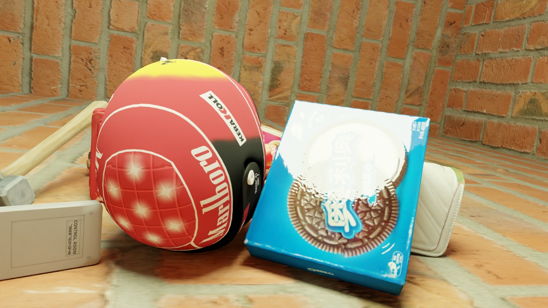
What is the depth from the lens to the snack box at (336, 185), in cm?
52.9
